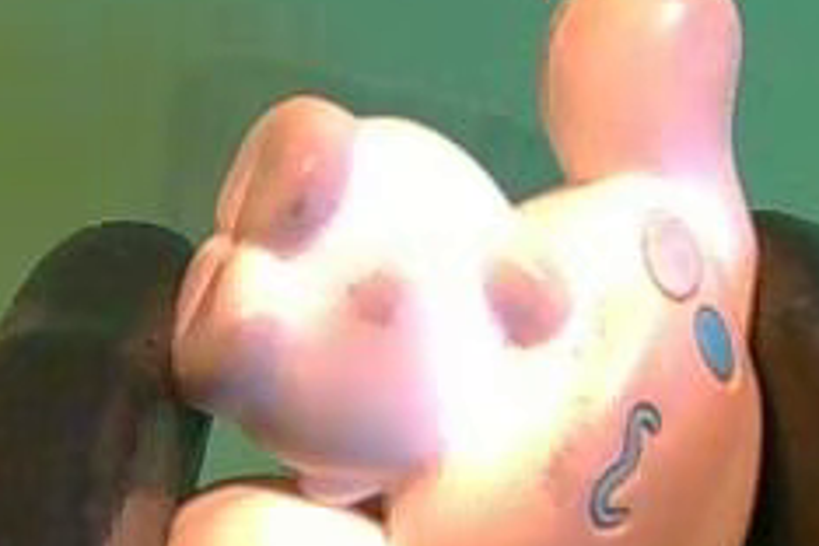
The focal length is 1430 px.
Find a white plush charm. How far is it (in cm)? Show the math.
Location: (509, 400)
Endpoints: (176, 339), (743, 339)
Size in the image = 743 − 176 = 567 px
Actual size ≈ 3.5 cm
Distance from the camera = focal length × actual size / size in the image = 1430 × 3.5 / 567 = 8.8 cm
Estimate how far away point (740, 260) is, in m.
0.091
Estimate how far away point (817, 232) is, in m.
0.097
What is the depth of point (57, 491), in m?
0.071
